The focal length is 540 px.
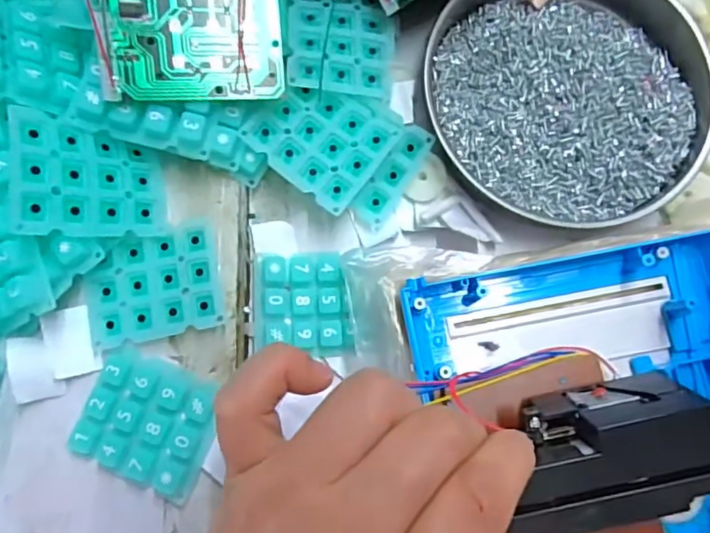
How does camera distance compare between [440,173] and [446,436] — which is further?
[440,173]

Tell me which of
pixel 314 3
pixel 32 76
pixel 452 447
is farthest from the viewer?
pixel 314 3

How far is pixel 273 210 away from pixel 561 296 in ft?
0.462

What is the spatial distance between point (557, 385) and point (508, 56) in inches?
6.44

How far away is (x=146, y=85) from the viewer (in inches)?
8.89

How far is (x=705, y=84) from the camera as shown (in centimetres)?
25.3

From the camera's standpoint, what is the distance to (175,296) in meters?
0.242

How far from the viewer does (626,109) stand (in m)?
0.259

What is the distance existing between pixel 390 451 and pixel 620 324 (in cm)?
13.2

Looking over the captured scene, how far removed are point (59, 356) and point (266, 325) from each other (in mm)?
91

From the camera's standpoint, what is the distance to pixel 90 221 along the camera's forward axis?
0.744 feet

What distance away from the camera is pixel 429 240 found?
26.5cm

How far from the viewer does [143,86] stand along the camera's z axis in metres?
0.225

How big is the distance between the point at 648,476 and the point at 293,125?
0.198 m

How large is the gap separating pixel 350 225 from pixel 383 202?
20 millimetres

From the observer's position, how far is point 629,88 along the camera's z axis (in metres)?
0.262

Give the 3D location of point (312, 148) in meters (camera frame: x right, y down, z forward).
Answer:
(-0.020, -0.055, 0.250)

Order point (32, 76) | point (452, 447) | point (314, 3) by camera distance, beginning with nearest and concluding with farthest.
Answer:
point (452, 447)
point (32, 76)
point (314, 3)

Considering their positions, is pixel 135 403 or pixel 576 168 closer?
pixel 135 403

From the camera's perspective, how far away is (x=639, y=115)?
257 mm

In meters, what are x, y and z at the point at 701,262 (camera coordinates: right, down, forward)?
(0.144, -0.002, 0.220)

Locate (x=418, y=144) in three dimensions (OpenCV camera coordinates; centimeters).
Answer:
(3.0, -5.8, 25.4)

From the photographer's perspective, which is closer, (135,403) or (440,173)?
(135,403)
